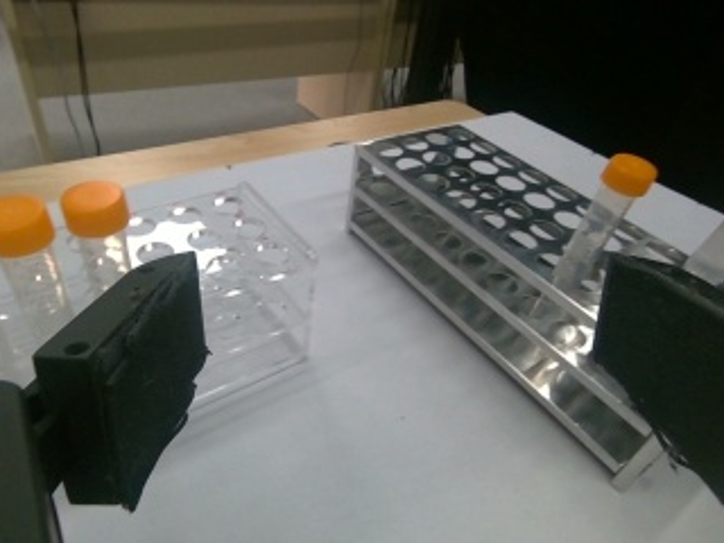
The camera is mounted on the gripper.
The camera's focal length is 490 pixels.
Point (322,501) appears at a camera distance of 21.8 centimetres.
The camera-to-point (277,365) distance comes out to 27.2 centimetres.
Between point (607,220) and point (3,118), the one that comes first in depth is point (607,220).
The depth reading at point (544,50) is 126.0 centimetres.
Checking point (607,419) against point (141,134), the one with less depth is point (607,419).
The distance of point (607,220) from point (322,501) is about 18.9 centimetres.
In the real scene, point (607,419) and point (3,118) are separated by 239.8 centimetres, point to point.
